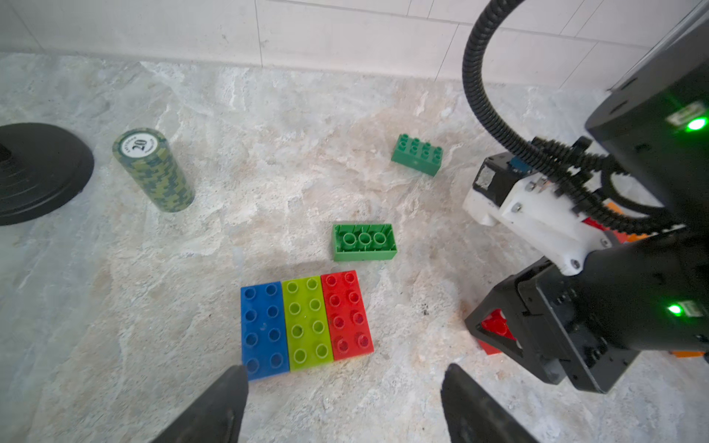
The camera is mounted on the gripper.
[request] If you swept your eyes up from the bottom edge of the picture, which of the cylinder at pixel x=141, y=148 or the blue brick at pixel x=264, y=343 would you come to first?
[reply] the blue brick
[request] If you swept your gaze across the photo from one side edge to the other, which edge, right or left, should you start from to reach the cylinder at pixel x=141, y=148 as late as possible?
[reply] right
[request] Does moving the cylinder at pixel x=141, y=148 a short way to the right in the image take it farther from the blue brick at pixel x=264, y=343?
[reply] no
